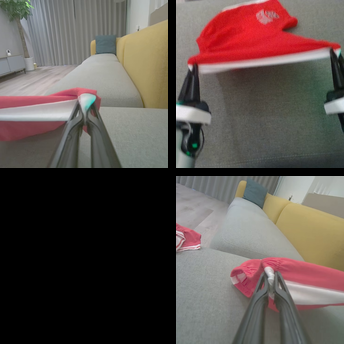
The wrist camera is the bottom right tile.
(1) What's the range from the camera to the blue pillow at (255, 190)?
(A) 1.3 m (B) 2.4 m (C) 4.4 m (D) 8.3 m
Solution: (B) 2.4 m
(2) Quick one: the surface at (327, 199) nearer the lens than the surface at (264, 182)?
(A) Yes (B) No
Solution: (A) Yes
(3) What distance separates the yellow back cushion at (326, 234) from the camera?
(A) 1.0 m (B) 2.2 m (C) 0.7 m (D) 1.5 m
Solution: (C) 0.7 m
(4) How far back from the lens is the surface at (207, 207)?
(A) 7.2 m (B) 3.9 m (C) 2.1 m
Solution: (C) 2.1 m
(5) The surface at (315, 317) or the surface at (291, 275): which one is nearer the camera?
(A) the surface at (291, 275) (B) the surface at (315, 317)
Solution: (A) the surface at (291, 275)
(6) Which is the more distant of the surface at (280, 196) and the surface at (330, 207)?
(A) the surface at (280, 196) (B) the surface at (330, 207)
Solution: (A) the surface at (280, 196)
